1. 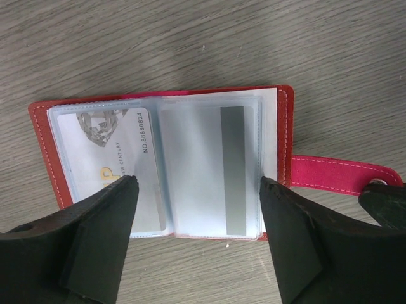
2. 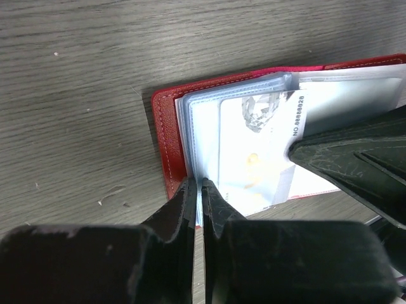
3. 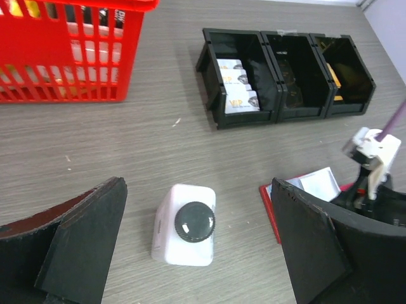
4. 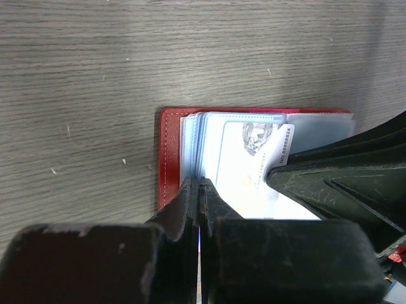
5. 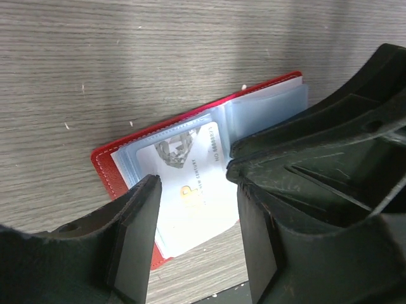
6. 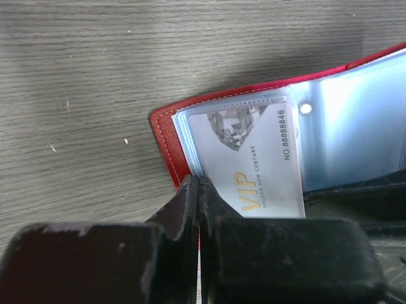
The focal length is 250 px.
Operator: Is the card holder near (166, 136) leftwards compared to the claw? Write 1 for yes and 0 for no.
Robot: 1
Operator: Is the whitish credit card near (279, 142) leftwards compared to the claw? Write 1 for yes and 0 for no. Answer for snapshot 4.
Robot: 0
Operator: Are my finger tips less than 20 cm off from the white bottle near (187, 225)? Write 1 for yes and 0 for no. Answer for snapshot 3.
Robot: 1
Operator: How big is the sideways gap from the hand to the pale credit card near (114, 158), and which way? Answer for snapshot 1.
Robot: 5.1 cm left
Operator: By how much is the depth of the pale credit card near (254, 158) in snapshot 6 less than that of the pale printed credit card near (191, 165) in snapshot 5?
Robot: 3.3 cm
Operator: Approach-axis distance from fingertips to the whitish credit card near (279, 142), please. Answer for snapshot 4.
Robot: Around 3.0 cm
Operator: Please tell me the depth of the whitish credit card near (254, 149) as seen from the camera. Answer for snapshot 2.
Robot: Around 14.9 cm
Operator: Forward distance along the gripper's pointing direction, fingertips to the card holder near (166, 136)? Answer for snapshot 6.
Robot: Around 1.4 cm
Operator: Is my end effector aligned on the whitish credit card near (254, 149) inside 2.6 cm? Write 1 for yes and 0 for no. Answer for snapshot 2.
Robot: 0
